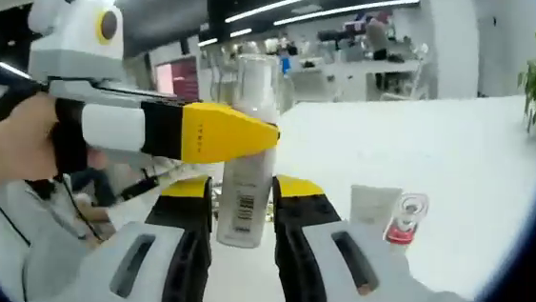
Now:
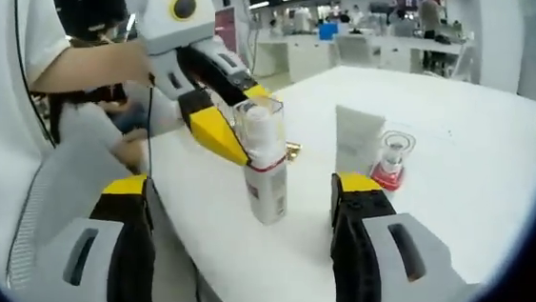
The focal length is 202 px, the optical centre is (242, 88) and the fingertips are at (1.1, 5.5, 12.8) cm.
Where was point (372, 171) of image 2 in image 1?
[386, 230]
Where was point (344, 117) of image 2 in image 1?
[360, 195]
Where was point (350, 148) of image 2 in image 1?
[368, 218]
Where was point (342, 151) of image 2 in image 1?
[359, 221]
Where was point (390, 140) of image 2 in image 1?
[406, 203]
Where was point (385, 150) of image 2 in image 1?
[400, 212]
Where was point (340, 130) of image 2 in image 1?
[357, 206]
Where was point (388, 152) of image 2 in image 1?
[404, 215]
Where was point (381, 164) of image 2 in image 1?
[395, 224]
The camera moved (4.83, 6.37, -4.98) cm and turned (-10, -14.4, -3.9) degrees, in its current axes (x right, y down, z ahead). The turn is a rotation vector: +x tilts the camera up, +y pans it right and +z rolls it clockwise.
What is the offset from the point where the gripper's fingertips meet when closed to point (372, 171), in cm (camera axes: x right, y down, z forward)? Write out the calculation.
In image 1: (386, 230)
Lens distortion: too large to triangulate
Depth ≈ 17.1 cm
Right of the camera ≈ 14.0 cm
Down from the camera ≈ 8.9 cm
Offset = (right, down, depth) - fingertips = (14.0, 8.9, 17.1) - (1.1, 5.5, 12.8) = (12.9, 3.4, 4.3) cm
Would the fingertips close on that exact spot? no
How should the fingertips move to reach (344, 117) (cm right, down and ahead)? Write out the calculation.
In image 1: (360, 195)
Lens distortion: too large to triangulate
Depth ≈ 19.9 cm
Right of the camera ≈ 11.1 cm
Down from the camera ≈ 3.2 cm
Offset = (right, down, depth) - fingertips = (11.1, 3.2, 19.9) - (1.1, 5.5, 12.8) = (10.0, -2.3, 7.1) cm
Would the fingertips close on that exact spot? no
